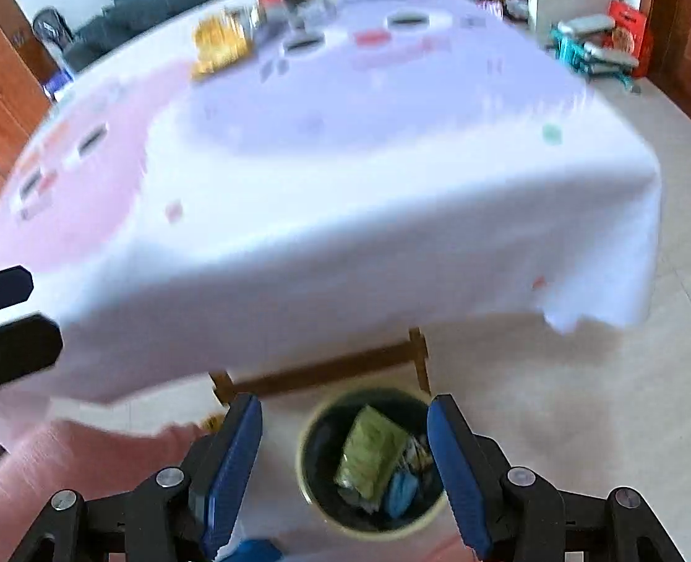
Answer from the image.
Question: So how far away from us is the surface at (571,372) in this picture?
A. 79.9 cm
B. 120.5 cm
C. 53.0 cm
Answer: A

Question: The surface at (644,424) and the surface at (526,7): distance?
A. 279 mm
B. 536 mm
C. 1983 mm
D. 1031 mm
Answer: C

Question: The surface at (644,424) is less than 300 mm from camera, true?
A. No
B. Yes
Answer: A

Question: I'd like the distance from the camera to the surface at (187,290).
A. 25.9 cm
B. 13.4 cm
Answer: A

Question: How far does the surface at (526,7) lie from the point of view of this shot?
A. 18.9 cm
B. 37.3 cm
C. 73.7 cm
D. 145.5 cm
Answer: D

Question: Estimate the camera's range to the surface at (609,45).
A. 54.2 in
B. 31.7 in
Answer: A

